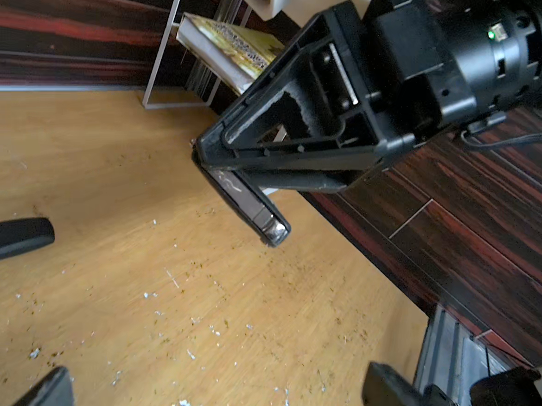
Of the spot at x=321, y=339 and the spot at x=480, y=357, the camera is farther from the spot at x=480, y=357.
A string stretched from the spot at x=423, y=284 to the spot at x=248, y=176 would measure 62.5 cm.
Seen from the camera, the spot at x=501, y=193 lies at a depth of 59.0 cm.
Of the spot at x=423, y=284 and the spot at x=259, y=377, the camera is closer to the spot at x=259, y=377.
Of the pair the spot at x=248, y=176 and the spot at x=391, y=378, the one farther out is the spot at x=248, y=176.
